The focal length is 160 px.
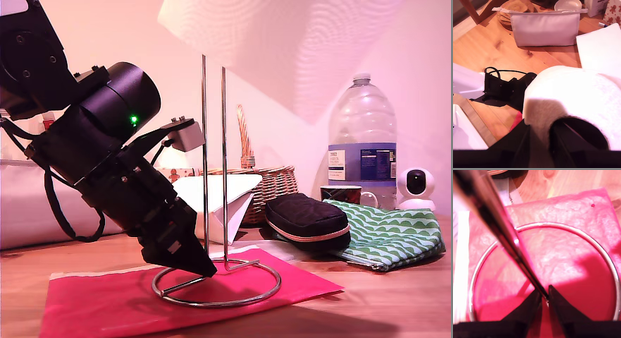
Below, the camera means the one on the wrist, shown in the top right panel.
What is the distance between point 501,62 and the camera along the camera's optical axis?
693mm

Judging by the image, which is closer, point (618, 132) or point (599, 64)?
point (618, 132)

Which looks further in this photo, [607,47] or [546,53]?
[546,53]

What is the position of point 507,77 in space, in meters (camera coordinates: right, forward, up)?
(-0.121, 0.649, 0.025)

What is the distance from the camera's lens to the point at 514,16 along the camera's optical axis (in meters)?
0.618

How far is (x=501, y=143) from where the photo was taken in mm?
84

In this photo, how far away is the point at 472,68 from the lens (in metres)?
0.702

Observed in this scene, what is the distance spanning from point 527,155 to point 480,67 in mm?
652

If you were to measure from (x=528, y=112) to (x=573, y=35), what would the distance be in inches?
22.55

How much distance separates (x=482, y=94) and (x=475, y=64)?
0.400 metres

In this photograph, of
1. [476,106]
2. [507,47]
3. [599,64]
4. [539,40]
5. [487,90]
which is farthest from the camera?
[507,47]

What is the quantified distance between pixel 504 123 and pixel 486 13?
60.3 centimetres

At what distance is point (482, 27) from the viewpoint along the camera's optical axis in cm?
81.6

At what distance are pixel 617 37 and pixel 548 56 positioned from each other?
261 millimetres

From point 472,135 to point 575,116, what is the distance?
53.7cm

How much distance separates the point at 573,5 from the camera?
761 millimetres

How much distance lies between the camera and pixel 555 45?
0.676 meters

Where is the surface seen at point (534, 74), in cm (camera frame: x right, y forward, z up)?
(-0.6, 39.5, 2.4)

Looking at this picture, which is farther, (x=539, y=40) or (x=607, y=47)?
(x=539, y=40)

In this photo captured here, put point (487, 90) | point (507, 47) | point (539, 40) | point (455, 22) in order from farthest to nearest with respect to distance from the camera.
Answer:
1. point (455, 22)
2. point (507, 47)
3. point (539, 40)
4. point (487, 90)

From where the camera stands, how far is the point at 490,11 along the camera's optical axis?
85.1 cm

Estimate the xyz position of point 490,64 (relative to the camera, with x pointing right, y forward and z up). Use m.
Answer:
(-0.203, 0.697, 0.087)

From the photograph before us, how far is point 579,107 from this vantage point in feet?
0.296
